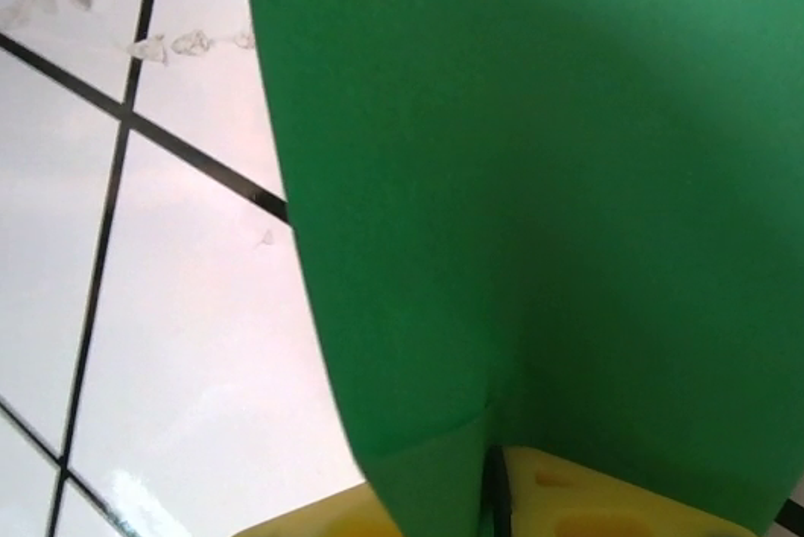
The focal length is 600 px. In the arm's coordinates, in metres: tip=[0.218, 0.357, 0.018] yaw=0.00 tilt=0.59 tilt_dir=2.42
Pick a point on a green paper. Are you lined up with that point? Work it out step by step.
Green paper: pixel (617, 142)
Spot straight below the gripper: (506, 463)
Offset right in the image ≈ 0.021 m
Offset up in the image ≈ 0.050 m
Image right, in the arm's axes = (cos(yaw), sin(yaw)) = (cos(0.00), sin(0.00)) = (1.000, 0.000)
Image up, in the arm's axes = (-sin(yaw), cos(yaw)) = (0.000, 1.000)
Move = offset right × image right + offset up × image up = 0.021 × (1.000, 0.000) + 0.050 × (0.000, 1.000) = (0.021, 0.050) m
New position = tip + move = (0.218, 0.357) + (0.021, 0.050) = (0.239, 0.407) m
Distance to move = √(0.021² + 0.050²) = 0.054 m
Lined up (within 0.02 m)? 0.054 ≥ 0.02, so no
